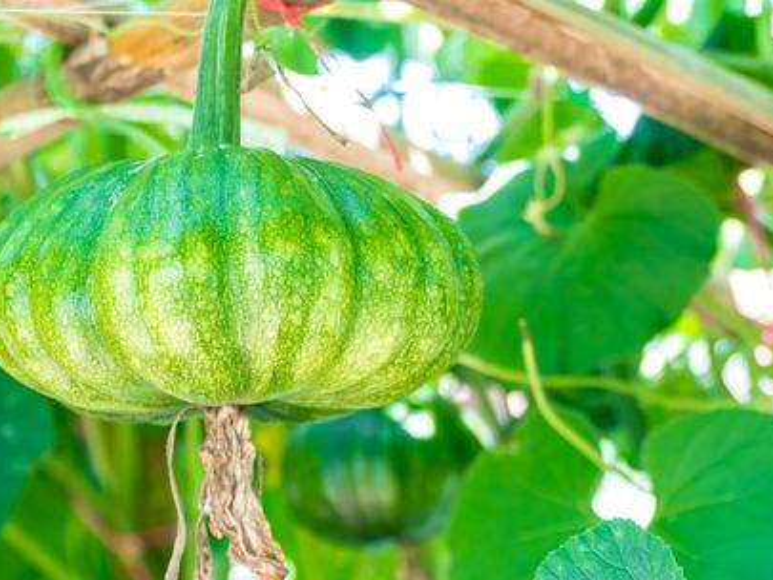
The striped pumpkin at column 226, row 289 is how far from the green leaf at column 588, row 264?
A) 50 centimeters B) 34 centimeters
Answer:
A) 50 centimeters
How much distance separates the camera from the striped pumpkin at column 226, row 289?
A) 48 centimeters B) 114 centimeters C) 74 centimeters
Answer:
B) 114 centimeters
